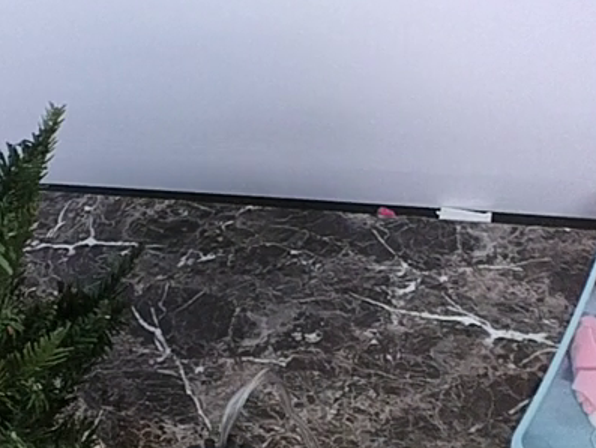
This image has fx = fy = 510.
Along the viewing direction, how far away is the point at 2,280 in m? Looks like 0.188 m.
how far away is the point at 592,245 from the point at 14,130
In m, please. About 0.774 m apart.
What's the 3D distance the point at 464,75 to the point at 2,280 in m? Estimated: 0.444 m.
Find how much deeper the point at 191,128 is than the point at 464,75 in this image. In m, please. That's about 0.118 m.
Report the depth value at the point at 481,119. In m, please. The depth is 0.508 m.
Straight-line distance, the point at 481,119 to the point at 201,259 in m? Close to 0.335 m.
